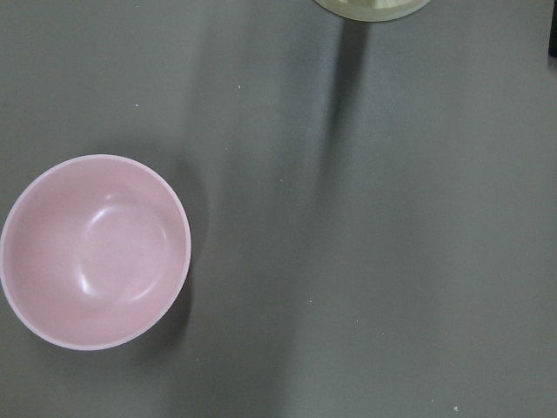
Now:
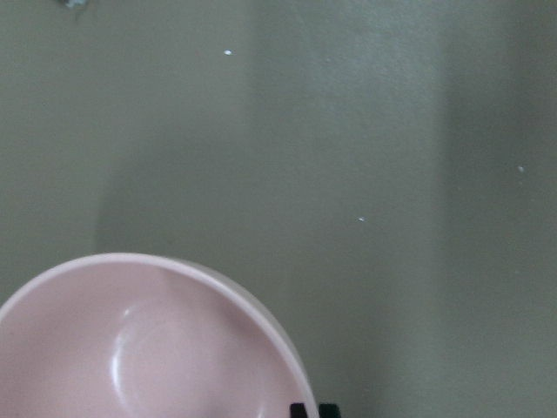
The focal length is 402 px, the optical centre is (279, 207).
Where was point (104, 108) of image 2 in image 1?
out of view
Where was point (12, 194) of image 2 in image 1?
out of view
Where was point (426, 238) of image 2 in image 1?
[169, 120]
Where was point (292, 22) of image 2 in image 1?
out of view
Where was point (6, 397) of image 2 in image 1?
out of view
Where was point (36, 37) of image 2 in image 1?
out of view
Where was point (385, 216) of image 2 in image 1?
[146, 104]
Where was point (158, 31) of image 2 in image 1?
out of view
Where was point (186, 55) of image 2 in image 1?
out of view
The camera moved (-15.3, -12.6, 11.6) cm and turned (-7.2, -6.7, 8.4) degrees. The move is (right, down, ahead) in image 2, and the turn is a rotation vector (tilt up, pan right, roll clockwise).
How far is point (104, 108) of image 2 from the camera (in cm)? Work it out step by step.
Match in image 1: out of view, so can't triangulate
Estimated depth: about 26.3 cm
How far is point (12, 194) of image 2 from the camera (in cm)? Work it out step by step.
Match in image 1: out of view, so can't triangulate
Estimated depth: about 27.3 cm
